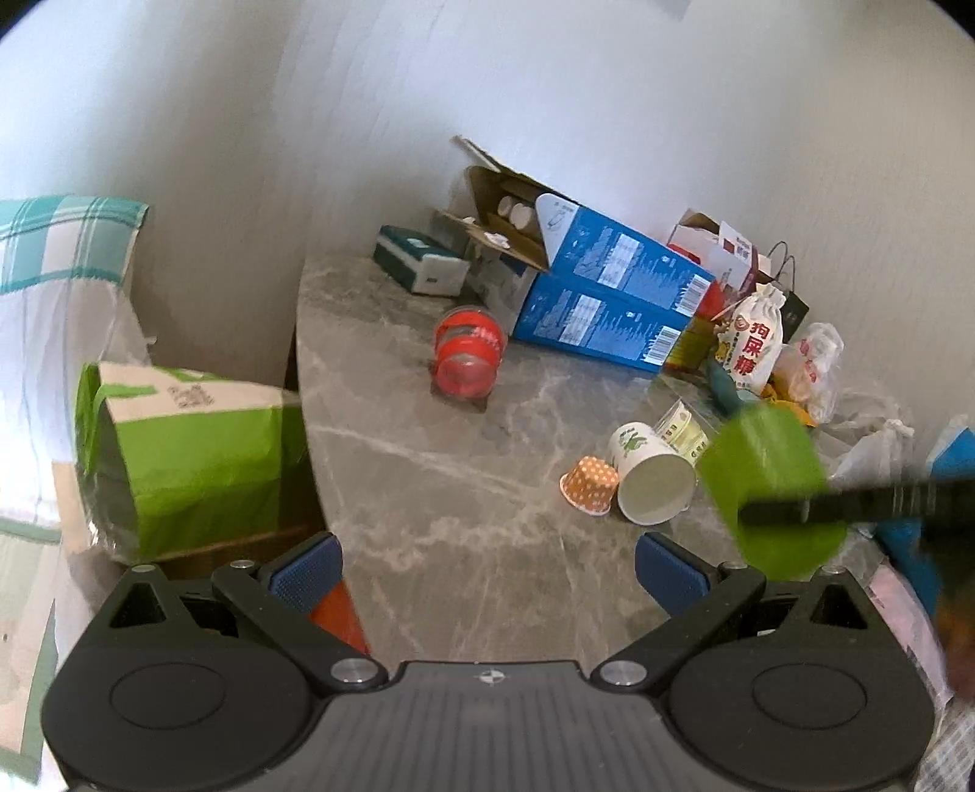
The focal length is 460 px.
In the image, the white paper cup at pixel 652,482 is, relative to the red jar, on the right.
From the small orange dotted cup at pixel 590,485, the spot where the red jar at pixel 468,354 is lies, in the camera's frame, 99 millimetres left, 112 millimetres up and 49 millimetres forward.
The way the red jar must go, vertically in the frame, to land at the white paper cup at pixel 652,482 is down.
